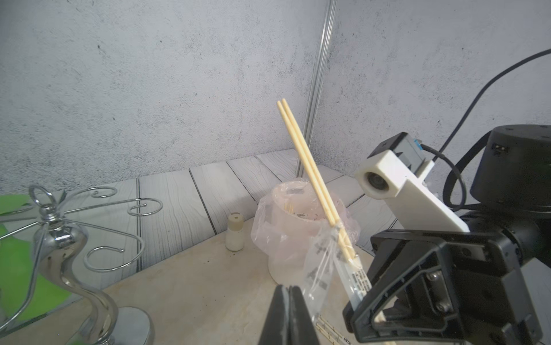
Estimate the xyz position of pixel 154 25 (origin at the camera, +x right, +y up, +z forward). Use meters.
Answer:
(-0.251, 0.289, 0.378)

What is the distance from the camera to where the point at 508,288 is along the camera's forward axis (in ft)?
0.384

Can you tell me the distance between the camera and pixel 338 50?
0.712 m

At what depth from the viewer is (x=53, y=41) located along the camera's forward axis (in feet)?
0.986

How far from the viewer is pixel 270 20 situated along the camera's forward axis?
21.75 inches

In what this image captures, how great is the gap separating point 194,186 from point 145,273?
9.76 inches

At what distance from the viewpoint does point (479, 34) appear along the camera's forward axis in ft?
1.564

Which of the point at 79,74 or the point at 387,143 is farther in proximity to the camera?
the point at 79,74

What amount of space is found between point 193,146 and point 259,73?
0.290 meters

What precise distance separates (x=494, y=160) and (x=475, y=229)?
2.19 inches

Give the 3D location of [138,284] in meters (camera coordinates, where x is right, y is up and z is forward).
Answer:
(-0.366, -0.240, 0.488)

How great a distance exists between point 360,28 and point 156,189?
0.789 m

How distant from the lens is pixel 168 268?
0.538m

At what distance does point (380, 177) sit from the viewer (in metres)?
0.148

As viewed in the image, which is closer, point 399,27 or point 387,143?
point 387,143

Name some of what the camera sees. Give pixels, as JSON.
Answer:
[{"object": "sleeve", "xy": [320, 262]}]

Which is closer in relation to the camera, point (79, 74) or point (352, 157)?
point (79, 74)

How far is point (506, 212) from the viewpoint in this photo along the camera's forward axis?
15.4 centimetres
